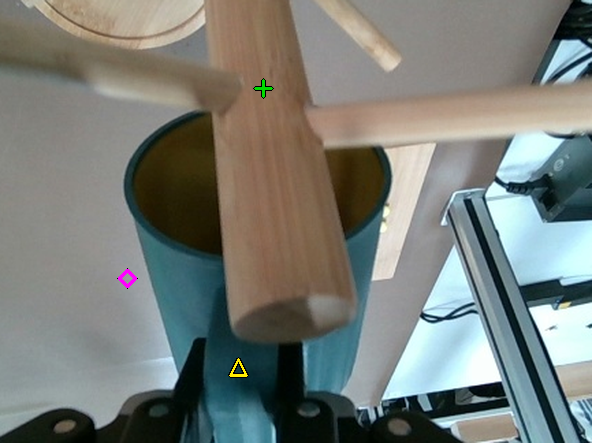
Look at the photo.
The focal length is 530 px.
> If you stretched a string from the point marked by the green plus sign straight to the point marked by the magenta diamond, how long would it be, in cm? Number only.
65.0
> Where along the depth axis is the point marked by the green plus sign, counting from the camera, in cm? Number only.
11.6
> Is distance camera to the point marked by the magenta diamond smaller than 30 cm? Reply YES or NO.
NO
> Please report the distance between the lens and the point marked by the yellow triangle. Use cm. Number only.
12.8
